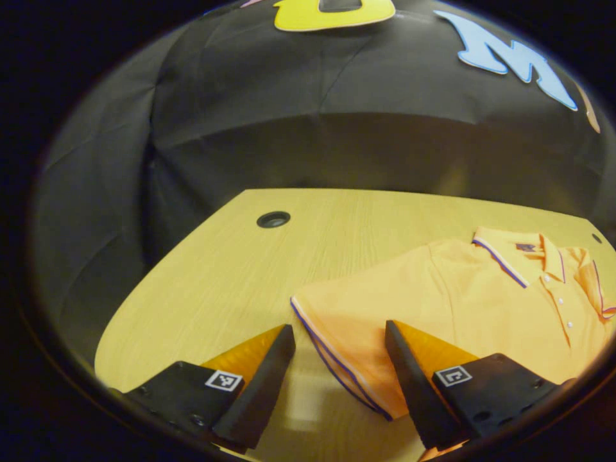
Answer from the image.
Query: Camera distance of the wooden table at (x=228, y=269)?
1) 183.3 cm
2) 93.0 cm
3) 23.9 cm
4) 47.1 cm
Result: 3
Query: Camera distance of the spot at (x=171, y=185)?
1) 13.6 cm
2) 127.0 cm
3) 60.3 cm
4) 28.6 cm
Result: 3
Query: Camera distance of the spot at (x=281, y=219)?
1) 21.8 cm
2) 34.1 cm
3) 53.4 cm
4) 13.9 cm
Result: 2
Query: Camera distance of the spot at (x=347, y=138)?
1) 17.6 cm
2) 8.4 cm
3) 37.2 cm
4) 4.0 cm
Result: 3
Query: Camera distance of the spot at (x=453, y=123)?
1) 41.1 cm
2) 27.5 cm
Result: 2
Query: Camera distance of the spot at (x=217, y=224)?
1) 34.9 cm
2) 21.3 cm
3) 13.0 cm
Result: 1
